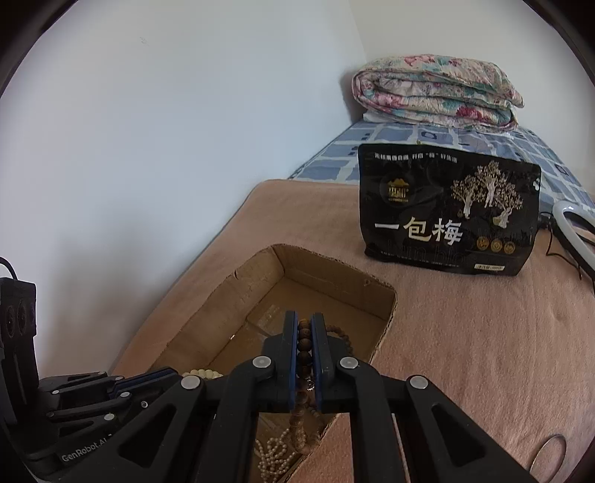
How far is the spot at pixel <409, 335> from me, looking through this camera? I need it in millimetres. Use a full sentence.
The camera is separated from the spot at pixel <409, 335> by 215 mm.
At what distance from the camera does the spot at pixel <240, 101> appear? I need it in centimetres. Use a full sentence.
From the viewpoint of this photo, the spot at pixel <240, 101> is 40.6 cm away.
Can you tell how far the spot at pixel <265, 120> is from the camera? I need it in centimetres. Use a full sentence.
Relative to the camera, the spot at pixel <265, 120> sits at a depth of 48.4 cm.
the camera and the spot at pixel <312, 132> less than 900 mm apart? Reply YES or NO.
YES
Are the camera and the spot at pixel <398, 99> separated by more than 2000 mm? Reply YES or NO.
NO
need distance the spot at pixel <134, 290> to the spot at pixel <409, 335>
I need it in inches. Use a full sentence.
The direct distance between the spot at pixel <134, 290> and the spot at pixel <409, 335> works out to 16.4 in.
